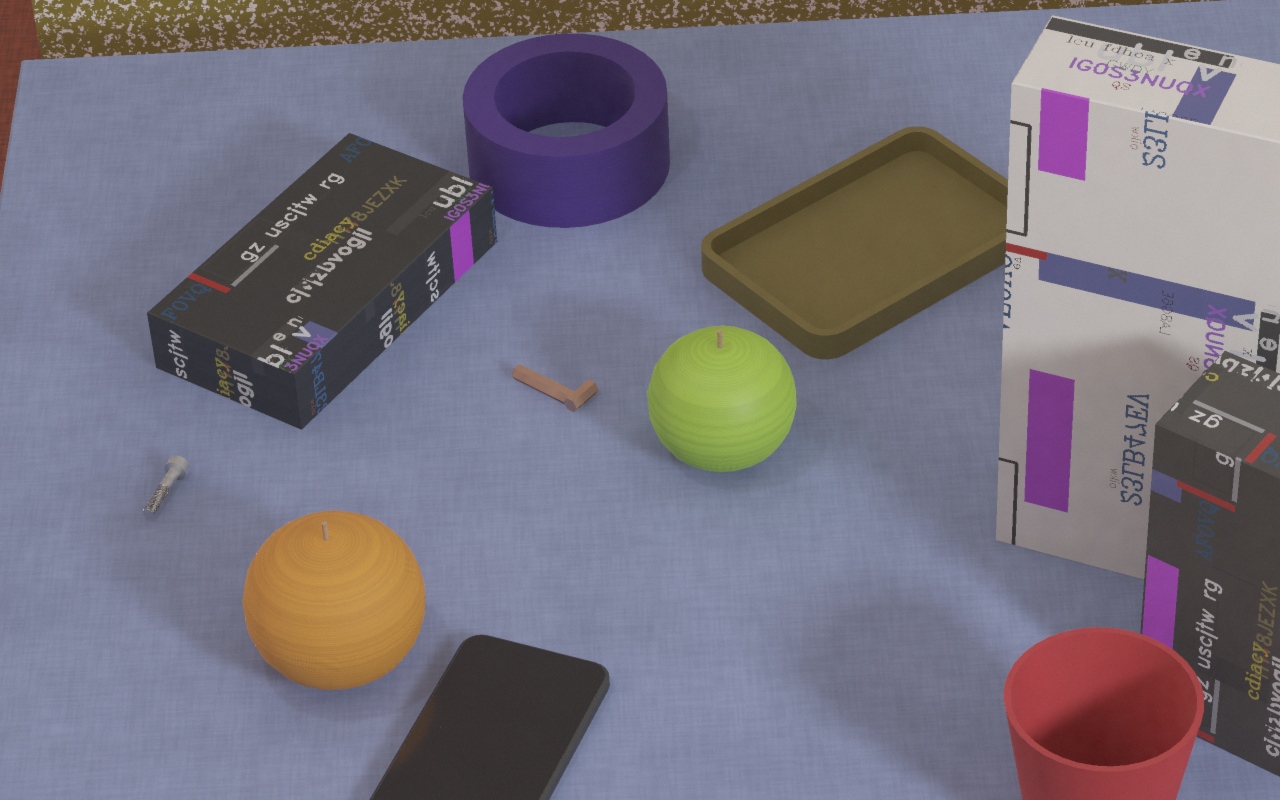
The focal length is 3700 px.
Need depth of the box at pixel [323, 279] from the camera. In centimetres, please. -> 188
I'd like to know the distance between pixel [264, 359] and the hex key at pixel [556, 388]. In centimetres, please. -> 15
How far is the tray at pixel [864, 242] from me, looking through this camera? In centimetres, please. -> 194
